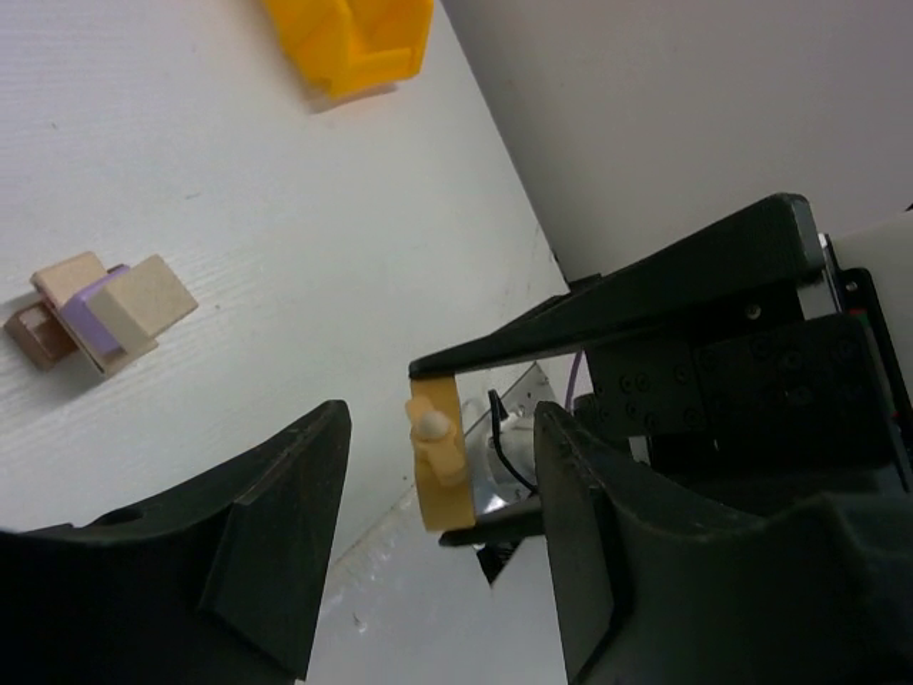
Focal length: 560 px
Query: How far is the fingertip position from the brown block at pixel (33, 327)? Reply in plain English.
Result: Around 9.2 in to the brown block at pixel (33, 327).
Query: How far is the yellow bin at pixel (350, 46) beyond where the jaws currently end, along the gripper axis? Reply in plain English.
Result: The yellow bin at pixel (350, 46): 14.5 in.
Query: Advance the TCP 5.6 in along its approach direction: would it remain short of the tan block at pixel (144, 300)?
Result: no
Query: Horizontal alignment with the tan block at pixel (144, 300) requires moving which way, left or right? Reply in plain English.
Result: I'd say left.
